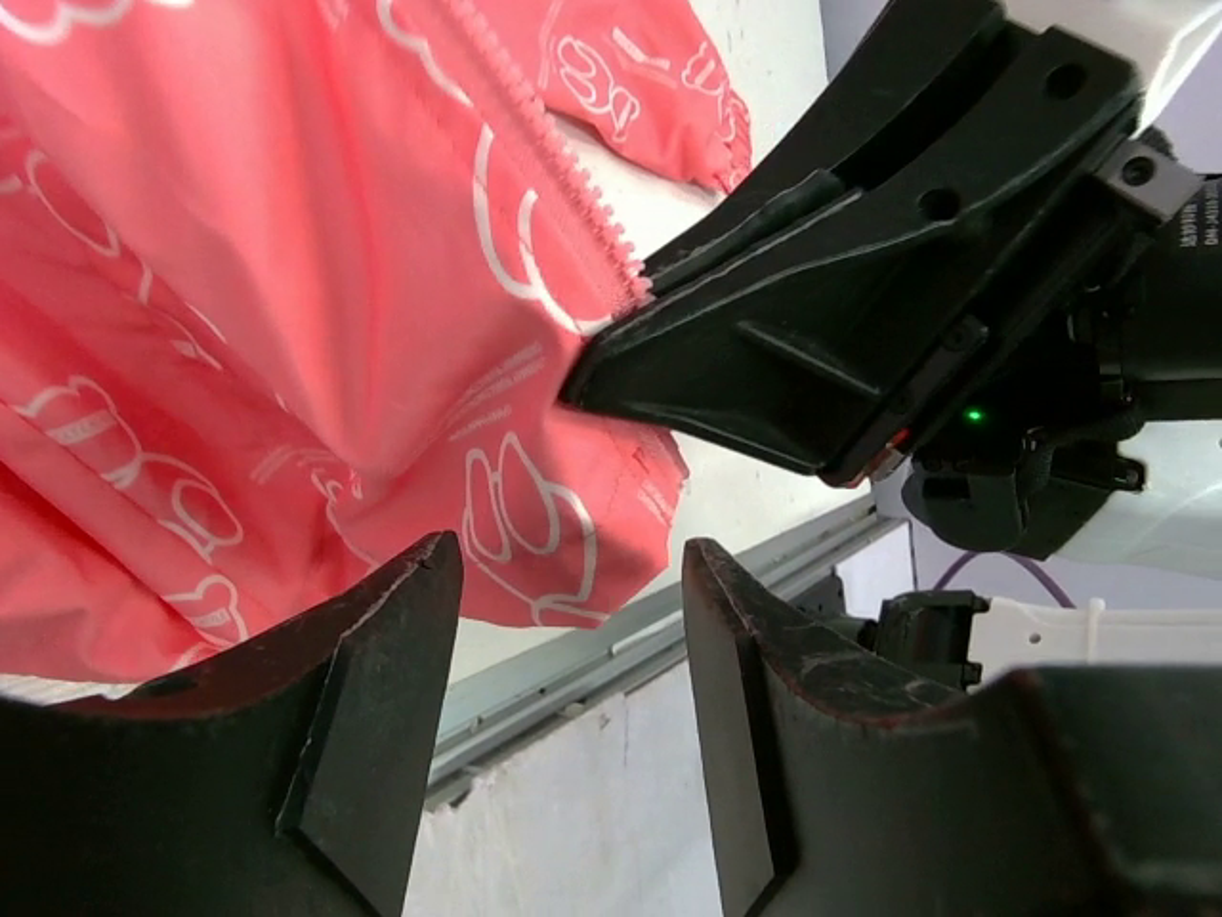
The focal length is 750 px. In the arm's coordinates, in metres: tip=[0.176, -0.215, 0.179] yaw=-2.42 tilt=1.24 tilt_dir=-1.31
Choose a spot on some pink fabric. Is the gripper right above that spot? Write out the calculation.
Pink fabric: pixel (312, 258)
Spot straight below the gripper: (569, 550)
Error right in the image ≈ -0.044 m
Error up in the image ≈ 0.052 m
Image right, in the arm's axes = (cos(yaw), sin(yaw)) = (cos(-2.42), sin(-2.42)) = (-0.751, -0.661)
Image up, in the arm's axes = (-sin(yaw), cos(yaw)) = (0.661, -0.751)
Move = error right × image right + error up × image up = -0.044 × (-0.751, -0.661) + 0.052 × (0.661, -0.751) = (0.067, -0.010) m
New position = tip + move = (0.176, -0.215) + (0.067, -0.010) = (0.243, -0.225) m
Length of the move = √(0.067² + (-0.010)²) = 0.068 m
Lined up (within 0.02 m)? 0.068 ≥ 0.02, so no
